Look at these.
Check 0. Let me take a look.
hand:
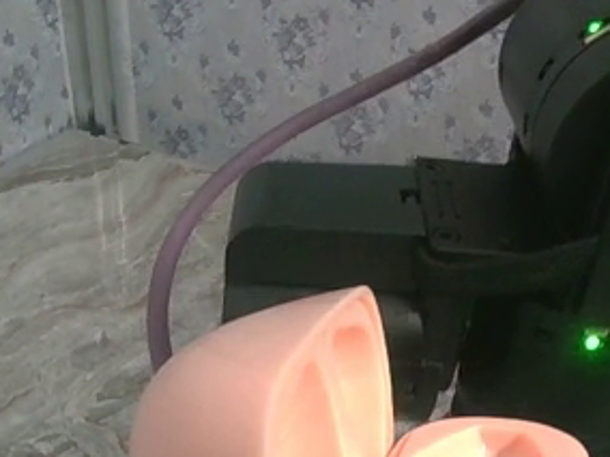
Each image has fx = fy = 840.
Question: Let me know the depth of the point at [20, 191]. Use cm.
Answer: 69.2 cm

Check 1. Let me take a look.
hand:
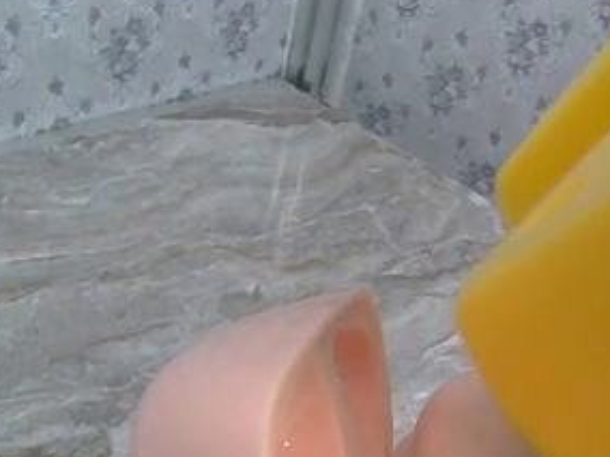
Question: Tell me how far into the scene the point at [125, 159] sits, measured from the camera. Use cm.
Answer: 58.5 cm

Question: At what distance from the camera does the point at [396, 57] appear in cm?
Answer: 76.1 cm

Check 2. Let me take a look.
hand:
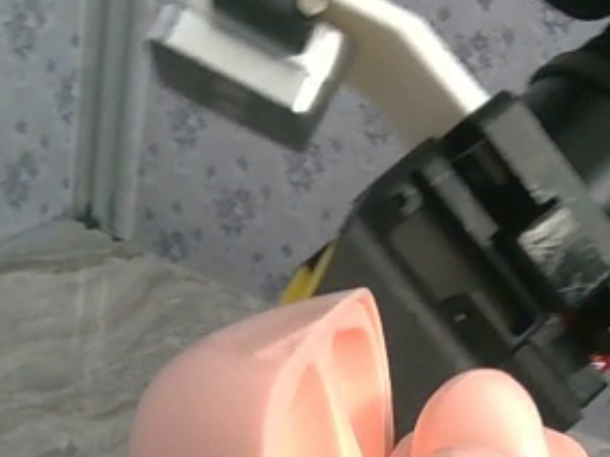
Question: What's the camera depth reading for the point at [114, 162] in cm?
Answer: 82.6 cm

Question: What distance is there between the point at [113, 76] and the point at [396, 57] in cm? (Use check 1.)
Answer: 24.8 cm

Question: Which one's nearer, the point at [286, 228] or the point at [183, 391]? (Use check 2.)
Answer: the point at [183, 391]

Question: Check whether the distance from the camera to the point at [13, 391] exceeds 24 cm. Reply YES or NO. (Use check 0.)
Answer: YES

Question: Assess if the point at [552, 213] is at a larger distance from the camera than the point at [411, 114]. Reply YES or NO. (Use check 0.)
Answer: NO

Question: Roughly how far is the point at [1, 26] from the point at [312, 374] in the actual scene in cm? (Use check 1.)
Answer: 54.7 cm

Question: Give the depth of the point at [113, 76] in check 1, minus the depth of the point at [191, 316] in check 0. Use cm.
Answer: 8.6 cm

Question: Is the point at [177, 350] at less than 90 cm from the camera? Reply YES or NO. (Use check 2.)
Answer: YES

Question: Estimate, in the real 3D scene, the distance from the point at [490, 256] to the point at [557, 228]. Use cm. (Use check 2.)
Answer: 1.4 cm

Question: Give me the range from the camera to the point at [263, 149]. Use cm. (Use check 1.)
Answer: 63.7 cm

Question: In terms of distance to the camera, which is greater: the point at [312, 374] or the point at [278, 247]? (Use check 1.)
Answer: the point at [278, 247]

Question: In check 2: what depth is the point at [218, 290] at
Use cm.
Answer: 71.9 cm

